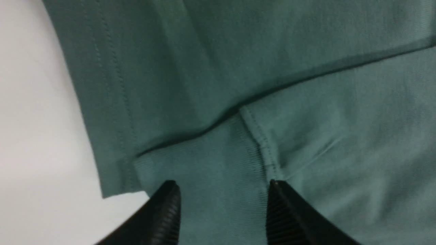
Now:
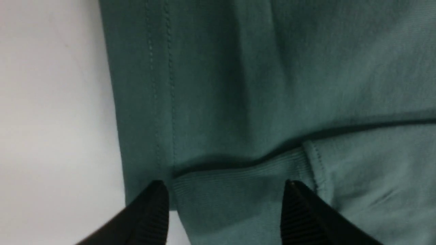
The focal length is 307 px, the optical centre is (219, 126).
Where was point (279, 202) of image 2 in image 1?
[233, 166]
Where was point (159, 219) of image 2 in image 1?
on the gripper
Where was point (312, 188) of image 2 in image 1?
[255, 146]
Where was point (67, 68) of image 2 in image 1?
[38, 80]
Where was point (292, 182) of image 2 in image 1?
on the gripper
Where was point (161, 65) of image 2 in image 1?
[107, 61]
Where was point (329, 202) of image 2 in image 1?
[275, 158]
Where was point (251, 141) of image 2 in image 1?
[195, 114]
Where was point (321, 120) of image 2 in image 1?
[250, 85]
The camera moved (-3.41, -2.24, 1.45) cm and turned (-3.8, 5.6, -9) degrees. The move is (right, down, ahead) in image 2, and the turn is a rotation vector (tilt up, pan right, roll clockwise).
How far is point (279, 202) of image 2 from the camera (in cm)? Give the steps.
In image 1: (233, 166)
Lens distortion: small
Without the rotation = (233, 166) rotated by (3.8, -5.6, 9) degrees = (198, 145)
Disparity in x = 198 - 279 = -81 px
Pixels from centre = 198 - 219 = -21 px
Depth = (focal length * move right - pixels from centre * move ahead) / disparity = (307 * (-3.41) - (-21) * 1.45) / (-81) = (-1046.87 - (-30.45)) / (-81) = -1016.42 / (-81) = 12.5 cm
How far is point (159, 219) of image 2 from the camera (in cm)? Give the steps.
In image 1: it moves with the camera, so can't triangulate
Depth by eye: about 10.4 cm
